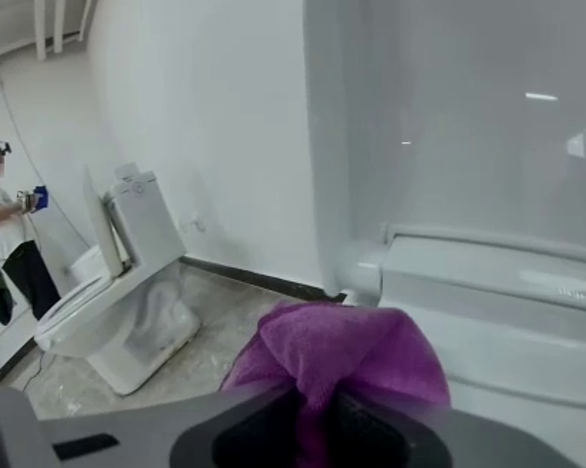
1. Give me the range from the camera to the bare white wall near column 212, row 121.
841 mm
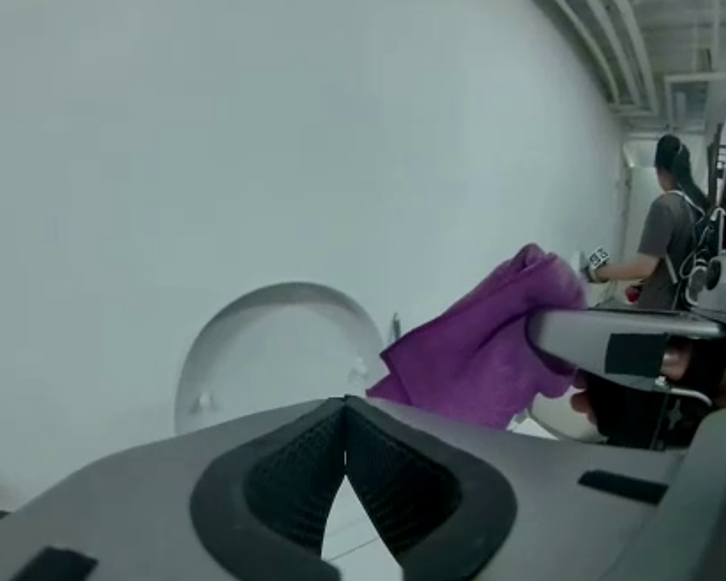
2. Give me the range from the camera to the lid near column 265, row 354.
399 mm
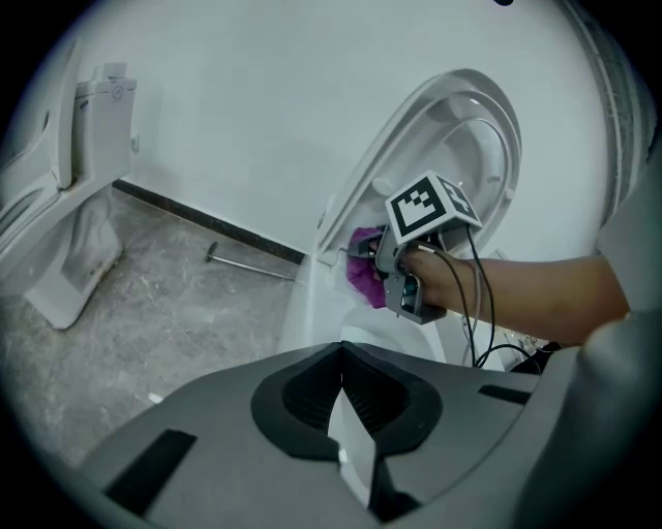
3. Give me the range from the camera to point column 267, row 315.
643 mm
